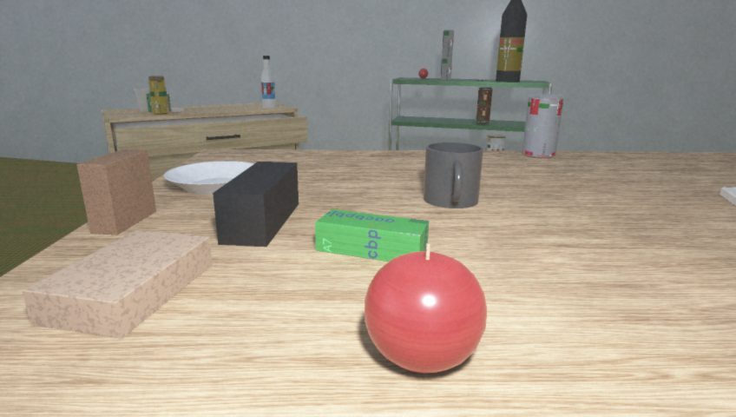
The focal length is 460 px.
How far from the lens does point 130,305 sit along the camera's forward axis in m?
0.34

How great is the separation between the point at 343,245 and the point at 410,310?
0.21 metres

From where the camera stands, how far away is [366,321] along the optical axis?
297 mm

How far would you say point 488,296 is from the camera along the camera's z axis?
1.304 ft

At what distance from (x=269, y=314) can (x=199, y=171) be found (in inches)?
17.61

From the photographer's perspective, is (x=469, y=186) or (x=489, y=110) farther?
(x=489, y=110)

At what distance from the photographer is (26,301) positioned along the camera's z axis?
34.1cm

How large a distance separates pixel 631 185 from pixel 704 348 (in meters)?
0.47

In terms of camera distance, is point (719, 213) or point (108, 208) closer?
point (108, 208)

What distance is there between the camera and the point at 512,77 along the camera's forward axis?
5.517ft

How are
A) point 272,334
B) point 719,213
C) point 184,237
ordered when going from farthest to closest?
point 719,213 → point 184,237 → point 272,334

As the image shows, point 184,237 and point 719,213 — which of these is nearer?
point 184,237

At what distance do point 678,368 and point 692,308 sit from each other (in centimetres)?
9.9

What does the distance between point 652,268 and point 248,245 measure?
412 millimetres

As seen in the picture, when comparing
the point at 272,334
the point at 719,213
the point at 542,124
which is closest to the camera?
the point at 272,334

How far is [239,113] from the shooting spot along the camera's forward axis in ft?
6.59

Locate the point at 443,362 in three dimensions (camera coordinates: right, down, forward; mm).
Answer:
(46, 93, 275)

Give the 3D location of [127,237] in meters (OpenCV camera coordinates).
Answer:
(-0.229, 0.028, 0.435)

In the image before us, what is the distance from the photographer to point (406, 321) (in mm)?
269

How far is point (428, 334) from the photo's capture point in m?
0.27

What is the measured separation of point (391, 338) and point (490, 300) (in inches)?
5.83

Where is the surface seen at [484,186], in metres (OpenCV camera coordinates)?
(0.185, -0.035, 0.728)

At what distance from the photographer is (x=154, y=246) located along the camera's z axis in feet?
1.37
